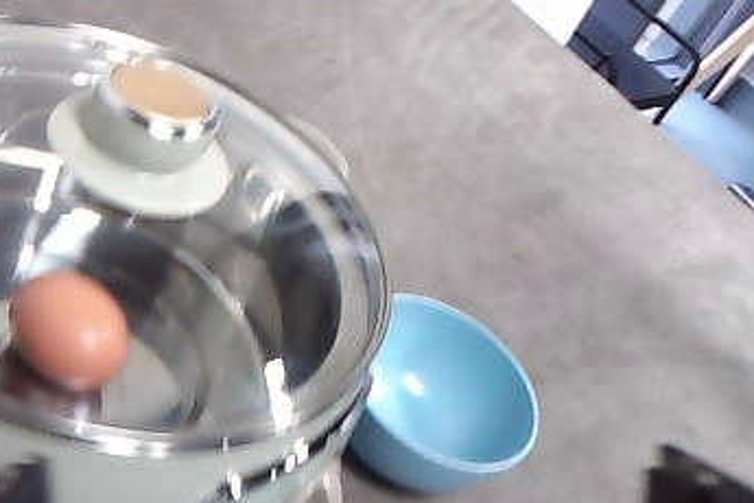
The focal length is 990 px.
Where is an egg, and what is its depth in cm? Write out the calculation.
Location: (66, 318)
Edges: (26, 285), (114, 373)
Size in pixels = √((114 − 26)² + (373 − 285)²) = 124 px
Actual size ≈ 5.2 cm
Distance = focal length × actual size / size in pixels = 990 × 5.2 / 124 = 41.5 cm
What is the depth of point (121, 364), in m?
0.425
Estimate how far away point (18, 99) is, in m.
0.445
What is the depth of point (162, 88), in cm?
36.5
